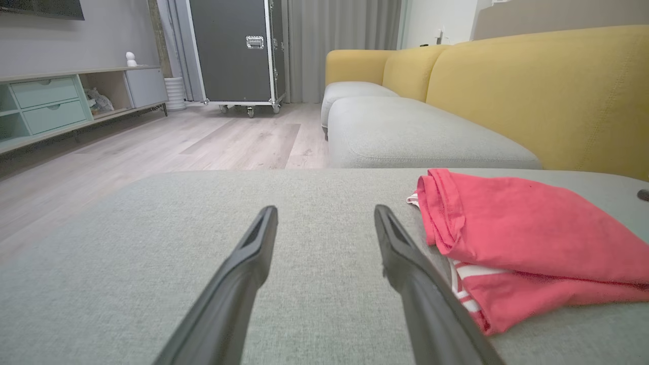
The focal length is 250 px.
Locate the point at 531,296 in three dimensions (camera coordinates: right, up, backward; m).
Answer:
(0.161, -0.080, -0.186)

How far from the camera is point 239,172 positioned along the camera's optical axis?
0.445 metres

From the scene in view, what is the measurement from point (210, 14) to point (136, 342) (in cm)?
272.0

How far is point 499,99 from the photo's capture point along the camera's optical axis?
2.924 ft

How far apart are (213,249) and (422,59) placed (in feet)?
6.014

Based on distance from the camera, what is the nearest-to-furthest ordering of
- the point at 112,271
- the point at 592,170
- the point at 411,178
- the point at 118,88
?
the point at 112,271 < the point at 411,178 < the point at 592,170 < the point at 118,88

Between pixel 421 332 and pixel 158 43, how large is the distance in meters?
3.578

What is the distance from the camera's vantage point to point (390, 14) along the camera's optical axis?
306.5 cm

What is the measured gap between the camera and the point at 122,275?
0.220m

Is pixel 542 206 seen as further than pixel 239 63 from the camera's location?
No

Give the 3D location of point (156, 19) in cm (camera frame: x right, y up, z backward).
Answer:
(-179.6, 186.7, -254.0)

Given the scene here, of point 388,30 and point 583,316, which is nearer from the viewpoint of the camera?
point 583,316

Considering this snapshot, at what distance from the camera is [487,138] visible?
2.393ft

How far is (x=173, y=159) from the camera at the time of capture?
4.903 feet

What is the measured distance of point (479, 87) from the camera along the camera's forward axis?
1016mm

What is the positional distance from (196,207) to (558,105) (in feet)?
3.010

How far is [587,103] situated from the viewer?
580mm

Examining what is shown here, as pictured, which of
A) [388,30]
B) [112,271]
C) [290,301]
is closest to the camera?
[290,301]

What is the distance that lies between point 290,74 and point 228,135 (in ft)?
6.034

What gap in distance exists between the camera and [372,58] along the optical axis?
2.506 metres

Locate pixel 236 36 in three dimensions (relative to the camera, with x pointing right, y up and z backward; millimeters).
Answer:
(-800, 1426, -2205)

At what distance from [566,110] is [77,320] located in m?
1.006
